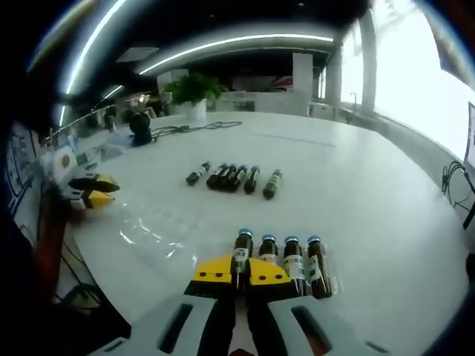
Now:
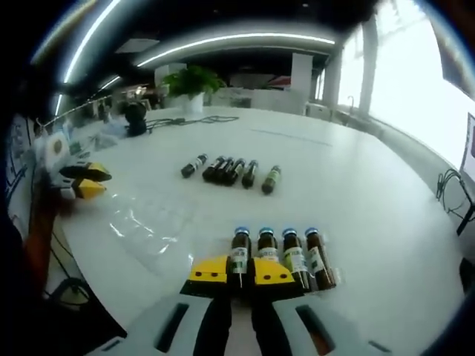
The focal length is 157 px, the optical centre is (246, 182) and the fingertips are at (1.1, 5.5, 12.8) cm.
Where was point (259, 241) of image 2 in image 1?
[261, 247]
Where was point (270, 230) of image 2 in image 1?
[272, 237]
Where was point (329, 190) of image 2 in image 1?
[330, 193]
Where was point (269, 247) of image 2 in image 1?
[269, 253]
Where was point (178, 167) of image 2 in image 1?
[183, 175]
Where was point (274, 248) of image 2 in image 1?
[274, 255]
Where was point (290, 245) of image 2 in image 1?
[290, 253]
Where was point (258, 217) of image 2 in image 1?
[260, 222]
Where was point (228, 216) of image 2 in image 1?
[231, 222]
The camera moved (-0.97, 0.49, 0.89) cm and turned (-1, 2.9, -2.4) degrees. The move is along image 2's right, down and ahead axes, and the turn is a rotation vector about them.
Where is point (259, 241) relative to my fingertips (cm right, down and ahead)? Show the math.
Same point in image 1: (261, 247)
Lens distortion: small
Without the rotation = (261, 247) rotated by (1, -2.9, 2.4) degrees = (250, 244)
Shift in x = 250 - 259 = -9 px, too small to triangulate
Depth ≈ 14.0 cm
Right of the camera ≈ 1.3 cm
Down from the camera ≈ 5.5 cm
Offset = (right, down, depth) - fingertips = (1.3, 5.5, 14.0) - (1.1, 5.5, 12.8) = (0.2, 0.0, 1.2) cm
Between the fingers? maybe
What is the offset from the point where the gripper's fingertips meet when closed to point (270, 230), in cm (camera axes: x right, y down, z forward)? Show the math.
Same point in image 1: (272, 237)
Lens distortion: small
Without the rotation = (272, 237) rotated by (1, -2.9, 2.4) degrees = (262, 234)
Shift in x = 262 - 270 = -8 px, too small to triangulate
Depth ≈ 15.2 cm
Right of the camera ≈ 2.5 cm
Down from the camera ≈ 4.8 cm
Offset = (right, down, depth) - fingertips = (2.5, 4.8, 15.2) - (1.1, 5.5, 12.8) = (1.4, -0.7, 2.4) cm
Between the fingers? no
